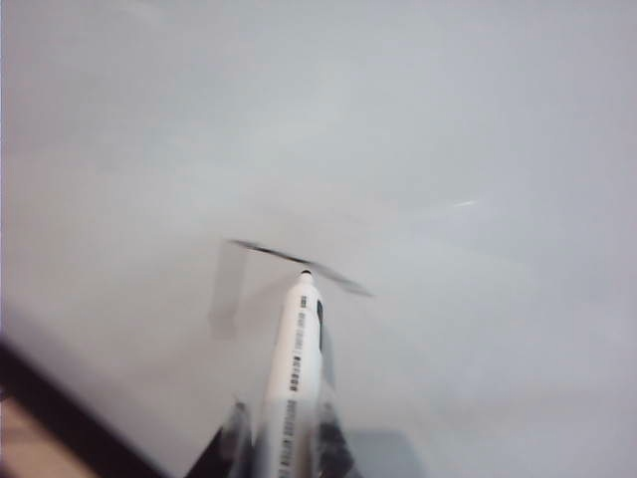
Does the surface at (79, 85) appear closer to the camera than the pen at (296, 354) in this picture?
No
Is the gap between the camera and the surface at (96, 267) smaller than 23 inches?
Yes
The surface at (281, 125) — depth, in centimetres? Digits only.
36.1
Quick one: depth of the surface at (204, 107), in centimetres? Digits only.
40.1
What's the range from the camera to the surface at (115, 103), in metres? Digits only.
0.438
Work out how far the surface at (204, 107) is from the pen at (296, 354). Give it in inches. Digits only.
12.9
